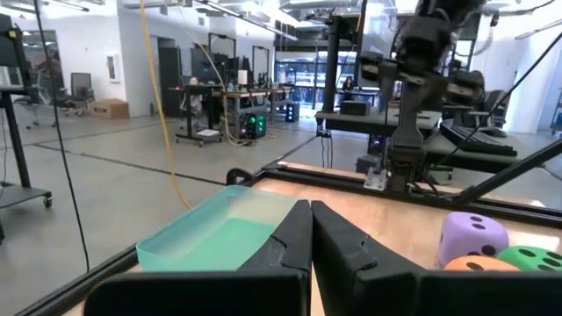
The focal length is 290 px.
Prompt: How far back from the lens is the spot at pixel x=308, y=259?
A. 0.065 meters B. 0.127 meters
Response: A

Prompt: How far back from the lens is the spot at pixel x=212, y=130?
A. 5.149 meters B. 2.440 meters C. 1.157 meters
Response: A

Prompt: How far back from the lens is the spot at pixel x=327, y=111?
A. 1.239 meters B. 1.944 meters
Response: A

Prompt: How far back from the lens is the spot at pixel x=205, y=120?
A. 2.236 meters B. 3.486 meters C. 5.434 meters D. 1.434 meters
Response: C

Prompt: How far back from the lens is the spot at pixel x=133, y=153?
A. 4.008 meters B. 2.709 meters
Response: A

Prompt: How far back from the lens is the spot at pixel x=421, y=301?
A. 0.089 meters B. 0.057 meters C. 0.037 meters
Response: C

